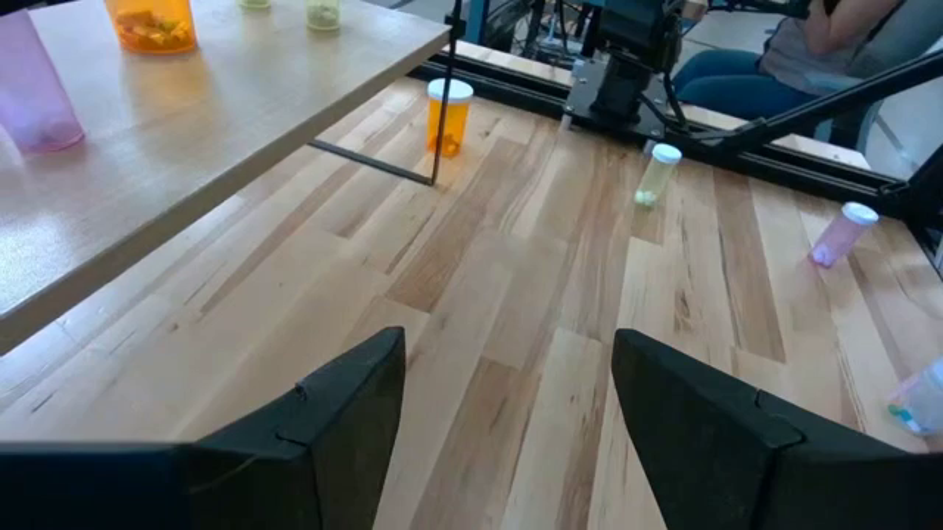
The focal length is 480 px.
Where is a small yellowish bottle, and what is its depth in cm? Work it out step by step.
Pixel: (666, 155)
Opposite edges: (642, 204), (671, 146)
Apparent size = sqrt((671 - 642)^2 + (204 - 146)^2) = 65 px
Actual size: about 6.4 cm
Depth = focal length * actual size / apparent size = 480 * 6.4 / 65 = 47.3 cm
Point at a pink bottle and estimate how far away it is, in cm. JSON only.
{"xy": [849, 225], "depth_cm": 43.9}
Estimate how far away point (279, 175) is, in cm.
44.5
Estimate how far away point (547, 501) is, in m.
0.263
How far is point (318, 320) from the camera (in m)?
0.330
